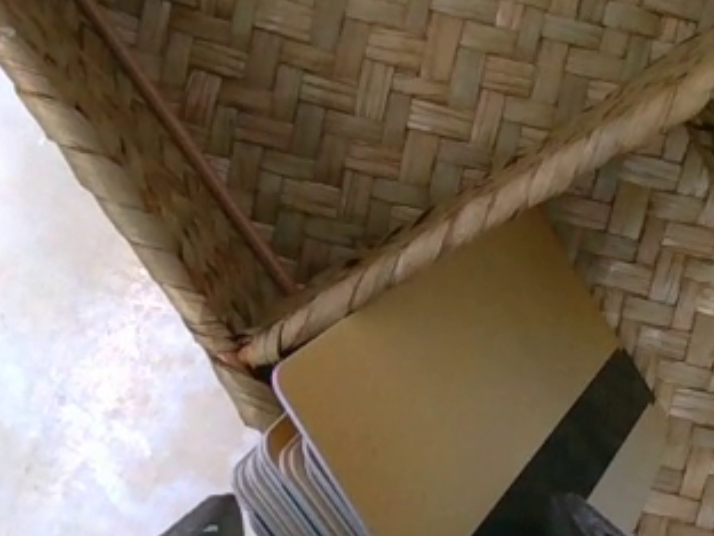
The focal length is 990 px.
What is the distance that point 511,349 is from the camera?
0.530ft

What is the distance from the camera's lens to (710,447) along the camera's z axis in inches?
7.44

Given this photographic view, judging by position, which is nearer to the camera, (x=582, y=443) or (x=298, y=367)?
(x=298, y=367)

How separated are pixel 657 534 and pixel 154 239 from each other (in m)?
0.118

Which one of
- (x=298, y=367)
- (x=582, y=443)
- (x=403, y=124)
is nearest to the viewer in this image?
(x=298, y=367)

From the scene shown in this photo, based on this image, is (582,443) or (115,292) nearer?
(582,443)

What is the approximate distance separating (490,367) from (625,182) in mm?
53

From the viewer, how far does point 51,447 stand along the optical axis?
0.204 meters

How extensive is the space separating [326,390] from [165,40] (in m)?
0.087

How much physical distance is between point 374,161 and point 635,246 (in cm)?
5.2

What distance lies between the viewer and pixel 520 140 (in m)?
0.184

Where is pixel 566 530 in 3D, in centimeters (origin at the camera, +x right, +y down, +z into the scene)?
(2.8, 3.5, 12.7)

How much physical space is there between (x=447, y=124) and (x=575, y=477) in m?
0.068

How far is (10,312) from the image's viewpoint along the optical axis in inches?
7.94

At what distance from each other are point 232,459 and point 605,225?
88mm

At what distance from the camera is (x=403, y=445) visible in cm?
13.5

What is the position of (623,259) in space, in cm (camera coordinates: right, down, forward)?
(5.1, -0.1, 18.7)

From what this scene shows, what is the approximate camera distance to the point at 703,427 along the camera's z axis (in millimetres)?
189

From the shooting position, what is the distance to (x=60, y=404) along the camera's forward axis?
20.3 cm

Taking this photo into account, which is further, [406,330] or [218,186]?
[218,186]

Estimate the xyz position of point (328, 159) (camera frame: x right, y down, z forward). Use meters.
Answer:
(-0.005, -0.020, 0.188)

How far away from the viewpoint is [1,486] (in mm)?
206

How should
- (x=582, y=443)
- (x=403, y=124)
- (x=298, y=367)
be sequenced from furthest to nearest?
(x=403, y=124) → (x=582, y=443) → (x=298, y=367)
